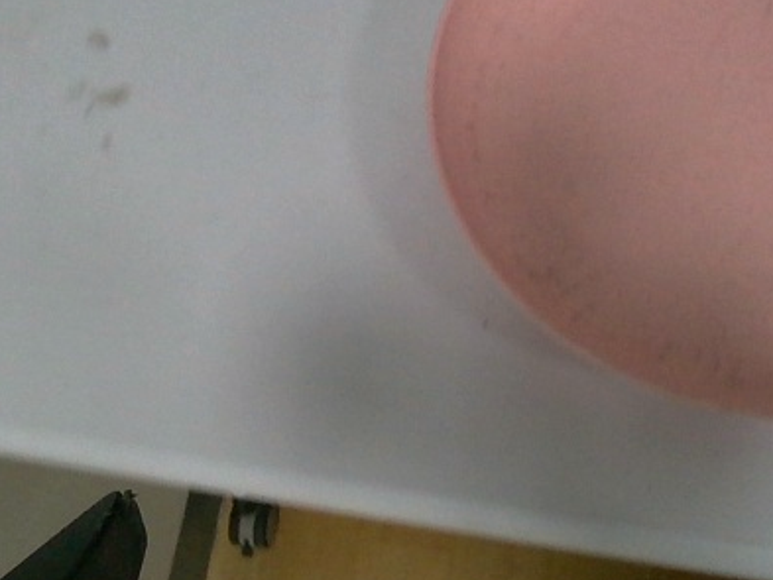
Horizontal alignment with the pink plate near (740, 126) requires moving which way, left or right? Right.
